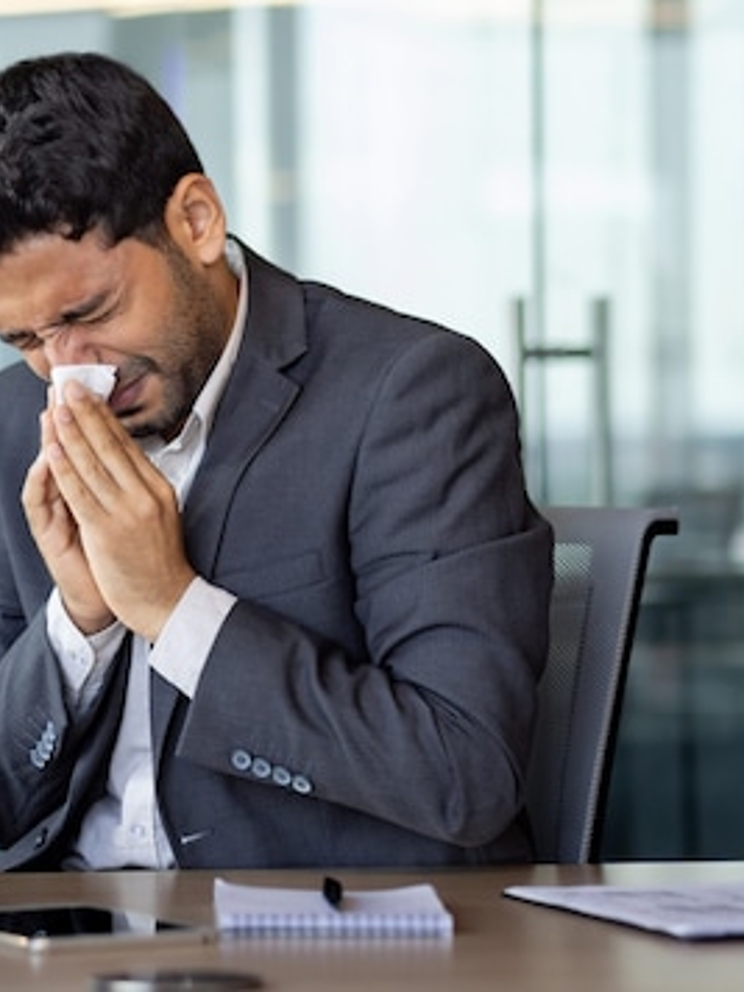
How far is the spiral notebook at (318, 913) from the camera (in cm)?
295.9
